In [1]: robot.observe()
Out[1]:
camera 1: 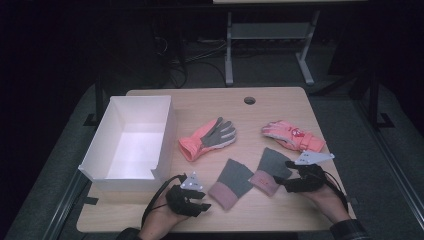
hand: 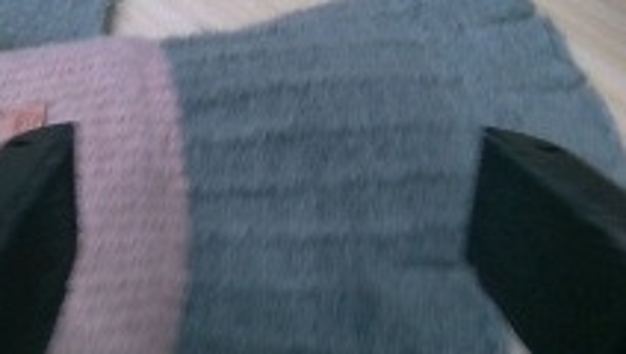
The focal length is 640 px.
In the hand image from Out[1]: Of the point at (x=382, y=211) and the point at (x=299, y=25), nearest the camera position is the point at (x=382, y=211).
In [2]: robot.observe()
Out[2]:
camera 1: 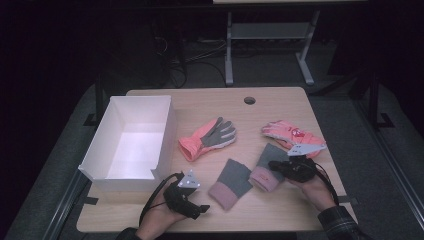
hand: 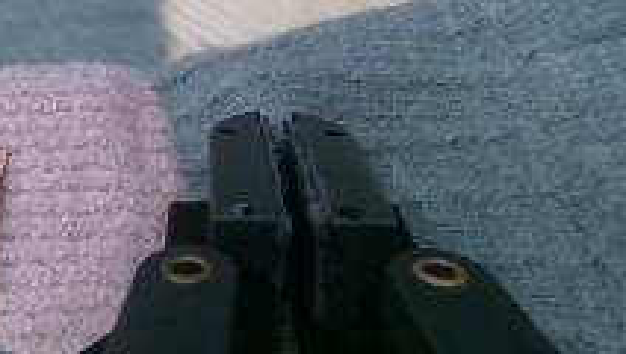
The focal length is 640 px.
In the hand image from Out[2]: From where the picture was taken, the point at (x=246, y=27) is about nineteen centimetres away.
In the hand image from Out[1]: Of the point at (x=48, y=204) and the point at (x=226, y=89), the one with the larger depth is the point at (x=226, y=89).
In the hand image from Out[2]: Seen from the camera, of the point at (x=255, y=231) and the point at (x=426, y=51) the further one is the point at (x=426, y=51).
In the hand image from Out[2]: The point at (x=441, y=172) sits twelve centimetres from the camera.
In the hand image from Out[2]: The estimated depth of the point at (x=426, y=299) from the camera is seven centimetres.
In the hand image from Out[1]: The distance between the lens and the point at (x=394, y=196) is fifteen centimetres.
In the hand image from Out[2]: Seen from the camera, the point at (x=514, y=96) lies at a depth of thirteen centimetres.
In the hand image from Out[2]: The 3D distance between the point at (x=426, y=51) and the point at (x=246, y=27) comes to six centimetres.
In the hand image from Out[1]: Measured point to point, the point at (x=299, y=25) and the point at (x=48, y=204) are ten centimetres apart.
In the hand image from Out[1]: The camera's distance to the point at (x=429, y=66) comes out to sixteen centimetres.
